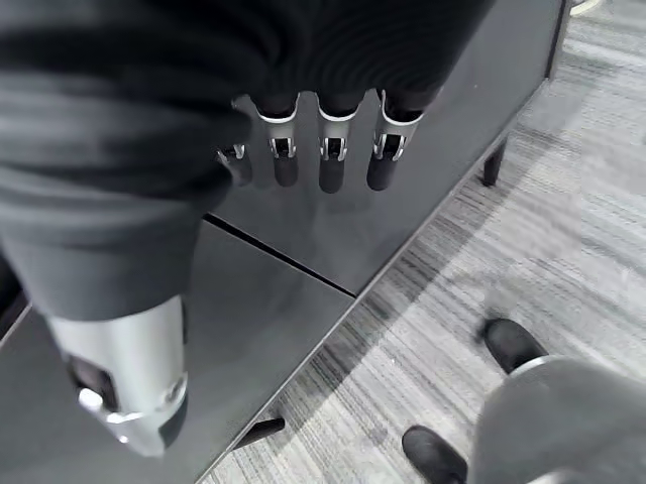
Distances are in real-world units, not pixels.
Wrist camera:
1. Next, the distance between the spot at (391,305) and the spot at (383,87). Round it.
around 0.60 m
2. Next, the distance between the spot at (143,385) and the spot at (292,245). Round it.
around 0.23 m
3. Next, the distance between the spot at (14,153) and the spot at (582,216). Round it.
around 0.74 m
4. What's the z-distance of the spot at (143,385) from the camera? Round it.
around 0.08 m
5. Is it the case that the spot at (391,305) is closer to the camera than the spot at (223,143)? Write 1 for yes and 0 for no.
0
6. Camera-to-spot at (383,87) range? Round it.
around 0.08 m
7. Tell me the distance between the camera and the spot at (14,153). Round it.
around 0.05 m
